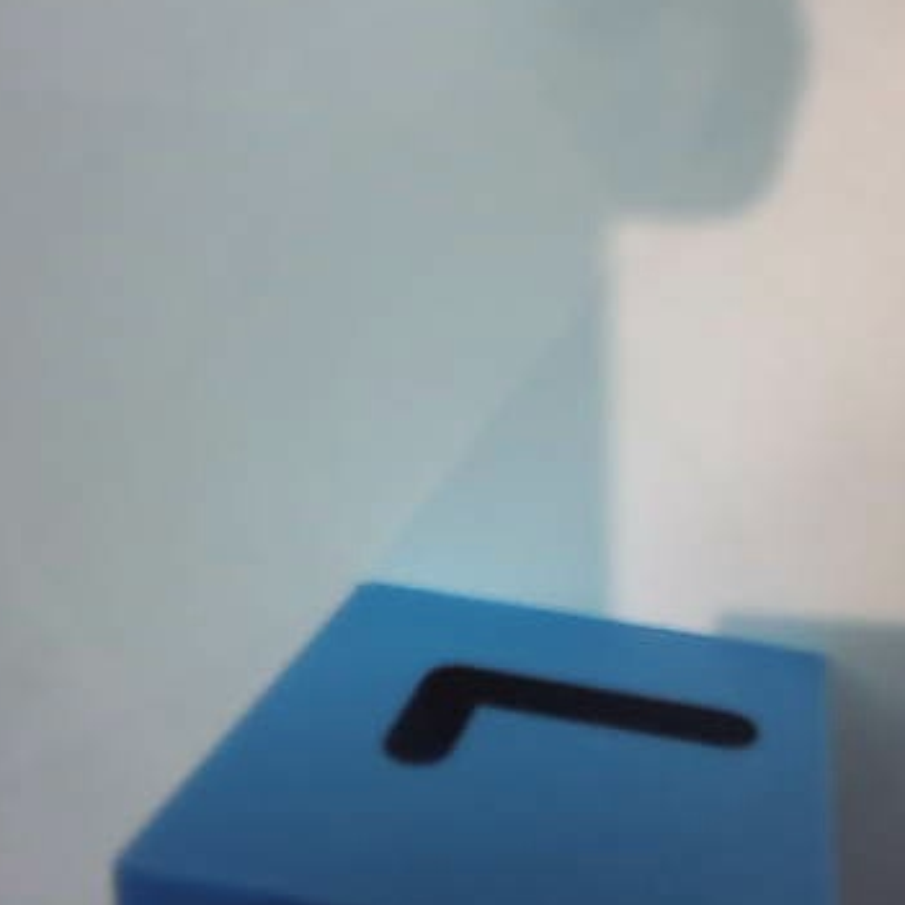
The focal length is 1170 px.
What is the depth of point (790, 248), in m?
0.106
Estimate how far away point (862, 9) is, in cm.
9.8
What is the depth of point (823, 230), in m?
0.105
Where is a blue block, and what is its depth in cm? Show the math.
Location: (465, 875)
Edges: (125, 853), (831, 853)
Size in pixels = 831 - 125 = 706 px
Actual size ≈ 4.8 cm
Distance from the camera = focal length × actual size / size in pixels = 1170 × 4.8 / 706 = 8.0 cm
